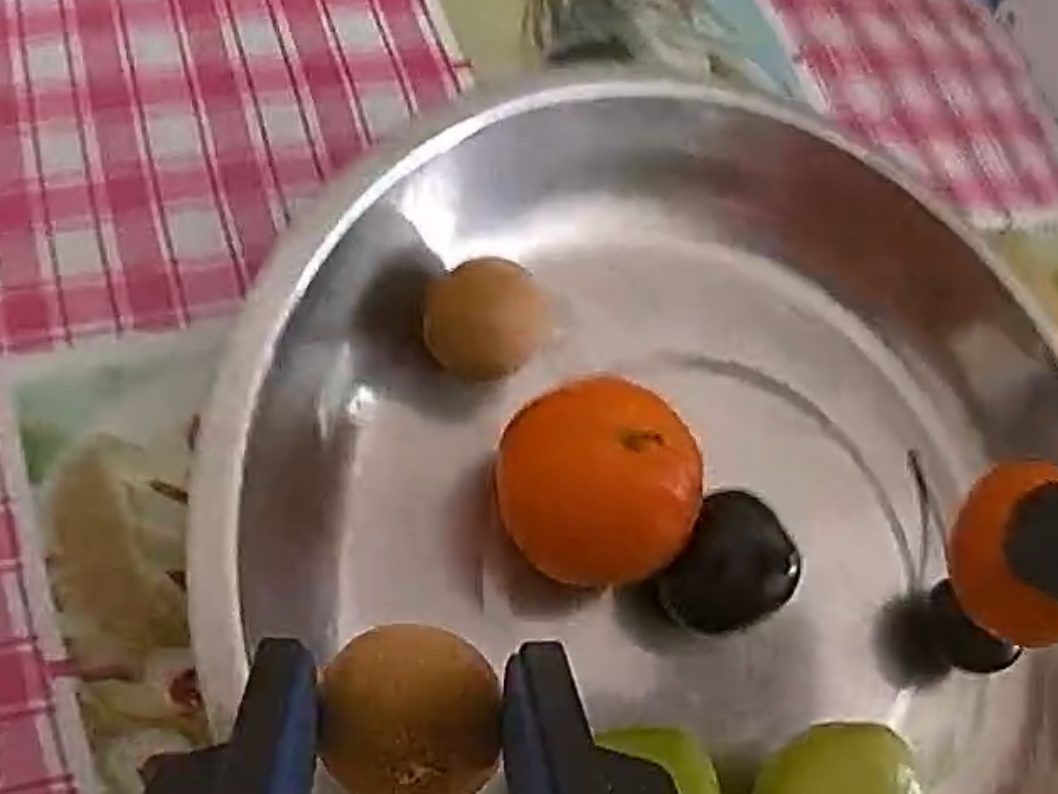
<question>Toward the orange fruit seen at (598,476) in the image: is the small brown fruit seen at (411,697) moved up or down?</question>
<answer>up</answer>
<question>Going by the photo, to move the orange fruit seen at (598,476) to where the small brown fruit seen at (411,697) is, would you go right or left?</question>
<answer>left</answer>
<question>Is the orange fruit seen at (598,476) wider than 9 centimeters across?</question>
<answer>no</answer>
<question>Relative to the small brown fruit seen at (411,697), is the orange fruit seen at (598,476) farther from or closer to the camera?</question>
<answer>farther</answer>
